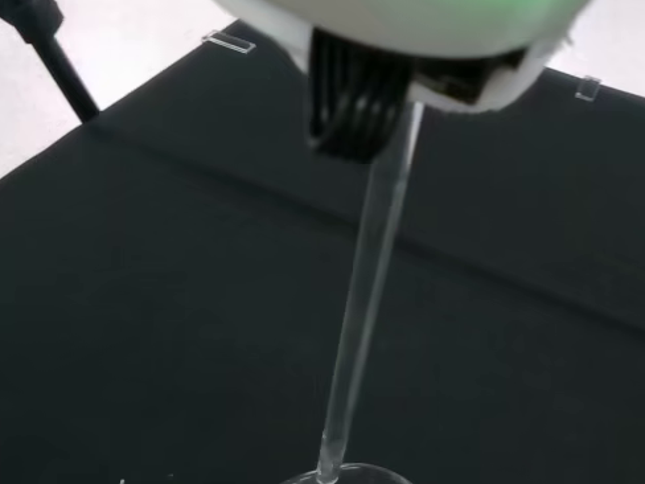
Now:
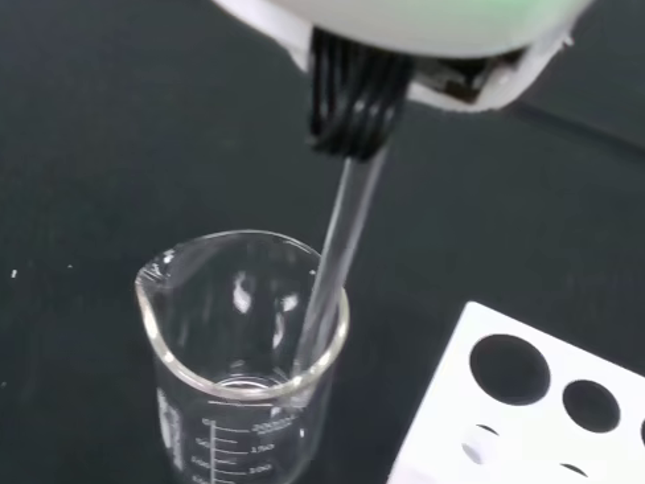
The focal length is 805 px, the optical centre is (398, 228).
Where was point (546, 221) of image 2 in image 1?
[608, 425]
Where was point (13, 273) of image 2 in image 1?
[121, 482]
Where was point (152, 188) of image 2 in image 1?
[243, 394]
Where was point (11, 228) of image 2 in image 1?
[117, 437]
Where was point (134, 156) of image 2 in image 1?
[226, 363]
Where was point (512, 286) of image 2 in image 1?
out of view
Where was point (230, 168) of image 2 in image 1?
[312, 373]
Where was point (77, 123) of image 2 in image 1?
[175, 331]
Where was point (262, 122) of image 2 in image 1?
[339, 326]
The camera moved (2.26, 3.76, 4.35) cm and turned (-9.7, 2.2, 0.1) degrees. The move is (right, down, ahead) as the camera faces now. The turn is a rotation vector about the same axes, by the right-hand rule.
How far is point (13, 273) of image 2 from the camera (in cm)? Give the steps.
Match in image 1: (121, 482)
Lens distortion: small
Corrected for the turn = (121, 482) rotated by (9.7, -2.2, -0.1) degrees = (97, 341)
Disparity in x = 97 - 13 = 84 px
Pixels from centre = 97 - 398 = -301 px
Depth = (focal length * move right - pixels from centre * move ahead) / disparity = (805 * 2.26 - (-301) * 4.35) / 84 = (1819.3 - (-1309.35)) / 84 = 3128.65 / 84 = 37.2 cm
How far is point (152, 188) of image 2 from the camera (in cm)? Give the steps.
Match in image 1: (243, 394)
Lens distortion: small
Corrected for the turn = (243, 394) rotated by (9.7, -2.2, -0.1) degrees = (214, 256)
Disparity in y = 256 - 188 = 68 px
Pixels from centre = 256 - 228 = 28 px
Depth = (focal length * move down - pixels from centre * move ahead) / disparity = (805 * 3.76 - 28 * 4.35) / 68 = (3026.8 - 121.8) / 68 = 2905 / 68 = 42.7 cm
